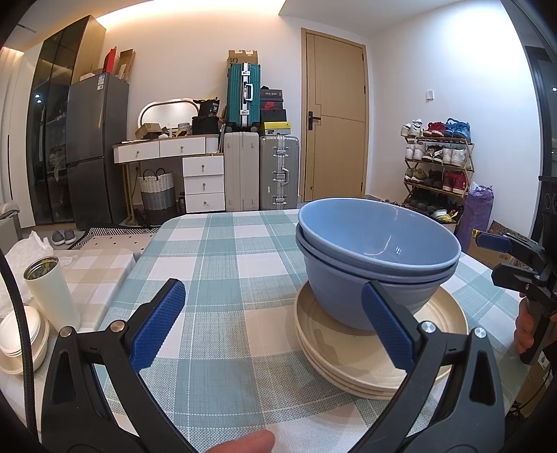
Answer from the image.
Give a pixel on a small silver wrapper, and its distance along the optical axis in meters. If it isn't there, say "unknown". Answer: unknown
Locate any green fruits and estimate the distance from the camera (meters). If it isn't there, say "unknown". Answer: unknown
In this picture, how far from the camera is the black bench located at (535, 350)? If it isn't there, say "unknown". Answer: unknown
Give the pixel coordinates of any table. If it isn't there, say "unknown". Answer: (222, 278)
